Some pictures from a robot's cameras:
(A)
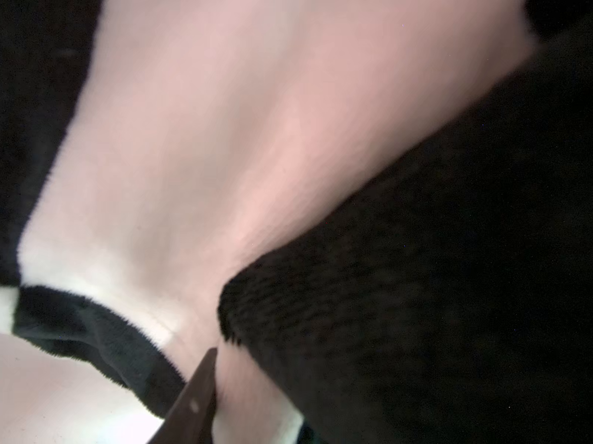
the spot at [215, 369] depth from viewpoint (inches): 3.3
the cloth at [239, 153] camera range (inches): 2.9
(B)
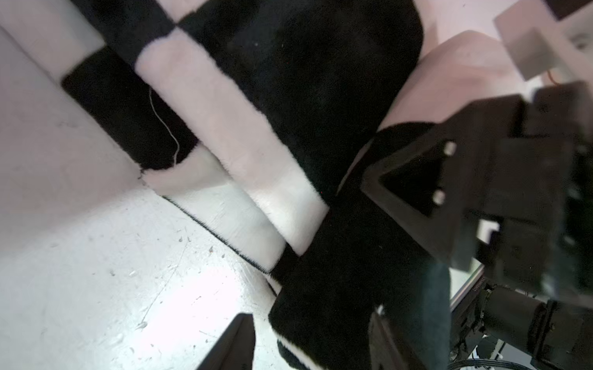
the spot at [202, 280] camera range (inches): 7.0
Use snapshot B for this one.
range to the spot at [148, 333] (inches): 6.5
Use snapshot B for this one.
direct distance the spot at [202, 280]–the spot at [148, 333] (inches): 1.6
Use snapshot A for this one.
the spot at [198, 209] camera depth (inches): 3.3
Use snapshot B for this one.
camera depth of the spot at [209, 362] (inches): 2.9
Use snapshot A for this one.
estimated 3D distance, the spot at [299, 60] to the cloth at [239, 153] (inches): 1.1
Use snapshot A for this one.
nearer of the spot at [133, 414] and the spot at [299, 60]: spot at [299, 60]
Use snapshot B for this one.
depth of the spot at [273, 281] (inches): 7.3
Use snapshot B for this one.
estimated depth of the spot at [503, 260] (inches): 3.3
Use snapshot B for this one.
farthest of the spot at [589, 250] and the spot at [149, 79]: spot at [149, 79]
